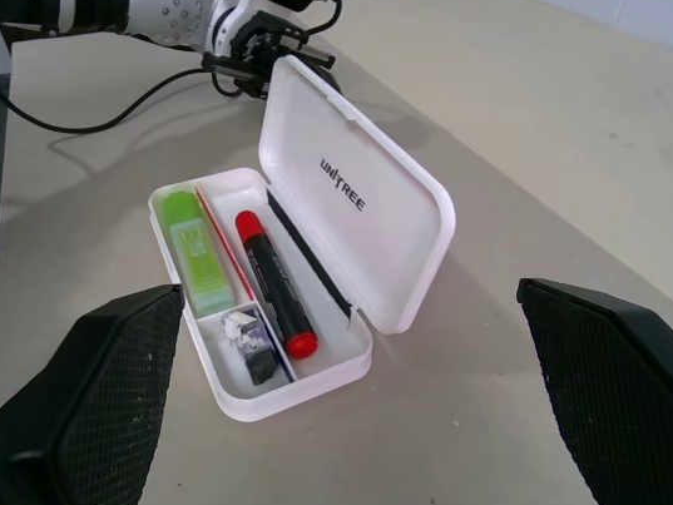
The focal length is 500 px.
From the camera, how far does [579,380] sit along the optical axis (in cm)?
8.1

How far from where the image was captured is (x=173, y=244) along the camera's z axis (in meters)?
0.327

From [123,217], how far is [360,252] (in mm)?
184

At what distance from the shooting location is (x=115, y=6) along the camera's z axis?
1.148 ft

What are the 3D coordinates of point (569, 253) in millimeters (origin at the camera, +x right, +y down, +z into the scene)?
(155, 1, 336)

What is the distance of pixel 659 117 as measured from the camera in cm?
48.8

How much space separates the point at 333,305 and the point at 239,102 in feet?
0.893

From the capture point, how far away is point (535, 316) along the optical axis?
9.8 cm

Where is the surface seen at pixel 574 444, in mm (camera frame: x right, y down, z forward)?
(39, 32, 82)

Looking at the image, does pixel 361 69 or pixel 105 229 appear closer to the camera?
pixel 105 229

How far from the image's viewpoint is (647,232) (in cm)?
35.6

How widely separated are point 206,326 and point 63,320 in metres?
0.088

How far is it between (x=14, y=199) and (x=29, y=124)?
119mm

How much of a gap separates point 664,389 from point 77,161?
0.434 meters

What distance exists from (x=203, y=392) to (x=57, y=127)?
31.9cm

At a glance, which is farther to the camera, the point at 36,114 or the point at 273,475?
the point at 36,114

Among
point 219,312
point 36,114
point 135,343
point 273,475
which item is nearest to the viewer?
point 135,343

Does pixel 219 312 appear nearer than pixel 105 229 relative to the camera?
Yes

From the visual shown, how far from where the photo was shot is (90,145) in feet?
1.369

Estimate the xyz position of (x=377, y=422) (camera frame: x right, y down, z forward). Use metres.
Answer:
(0.020, 0.083, 0.240)

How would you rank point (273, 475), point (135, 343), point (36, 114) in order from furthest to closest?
point (36, 114) > point (273, 475) > point (135, 343)

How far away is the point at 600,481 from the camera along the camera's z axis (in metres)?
0.075

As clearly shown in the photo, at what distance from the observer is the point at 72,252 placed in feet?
1.056
